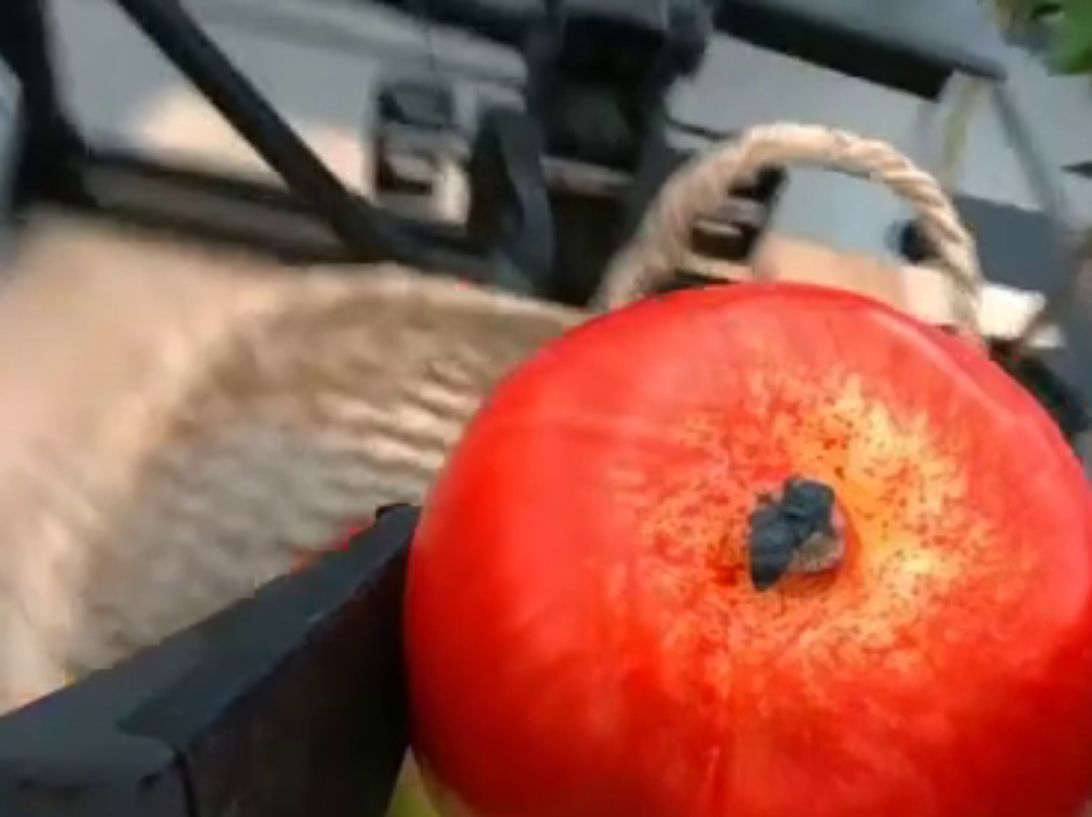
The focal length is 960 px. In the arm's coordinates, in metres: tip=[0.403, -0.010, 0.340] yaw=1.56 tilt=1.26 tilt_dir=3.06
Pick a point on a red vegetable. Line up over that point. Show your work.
Red vegetable: pixel (762, 605)
Going straight down, the gripper lands at: (770, 542)
Offset right in the picture ≈ -0.008 m
Offset up in the picture ≈ -0.023 m
Picture right, in the arm's axes = (cos(yaw), sin(yaw)) = (cos(1.56), sin(1.56)) = (0.011, 1.000)
Picture up, in the arm's axes = (-sin(yaw), cos(yaw)) = (-1.000, 0.011)
Move = offset right × picture right + offset up × picture up = -0.008 × (0.011, 1.000) + (-0.023) × (-1.000, 0.011) = (0.023, -0.008) m
Goal = tip + move = (0.403, -0.010) + (0.023, -0.008) = (0.426, -0.018) m
Length of the move = √(0.023² + (-0.008)²) = 0.024 m
Already lined up (within 0.02 m)? 0.024 ≥ 0.02, so no
